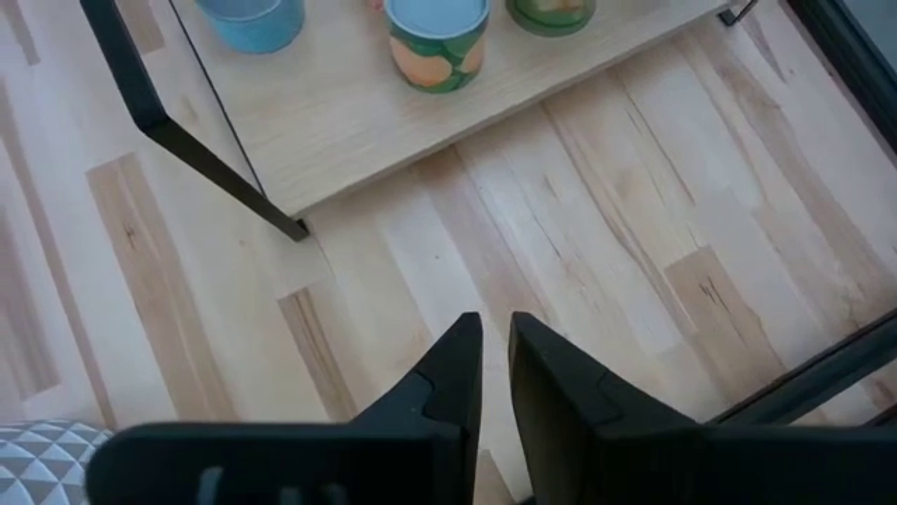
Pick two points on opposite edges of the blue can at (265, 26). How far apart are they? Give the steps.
Actual size ≈ 5.5 cm
Endpoints: (213, 26), (302, 26)
Size in the image = 302 - 213 = 89 px
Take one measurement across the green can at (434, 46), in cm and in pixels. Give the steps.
Actual size ≈ 5.8 cm
Endpoints: (390, 46), (484, 46)
Size in the image = 484 - 390 = 94 px
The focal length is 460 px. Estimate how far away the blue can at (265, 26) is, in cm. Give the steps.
Depth = focal length · actual size / size in the image = 460 · 5.5 / 89 = 28.4 cm
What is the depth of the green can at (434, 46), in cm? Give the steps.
Depth = focal length · actual size / size in the image = 460 · 5.8 / 94 = 28.4 cm
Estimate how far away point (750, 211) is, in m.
0.348
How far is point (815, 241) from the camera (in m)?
0.345
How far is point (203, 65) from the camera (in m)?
0.310
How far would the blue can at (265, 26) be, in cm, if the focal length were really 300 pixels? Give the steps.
Depth = focal length · actual size / size in the image = 300 · 5.5 / 89 = 18.5 cm
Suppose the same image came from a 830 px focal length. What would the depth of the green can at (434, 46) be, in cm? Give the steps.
Depth = focal length · actual size / size in the image = 830 · 5.8 / 94 = 51.2 cm
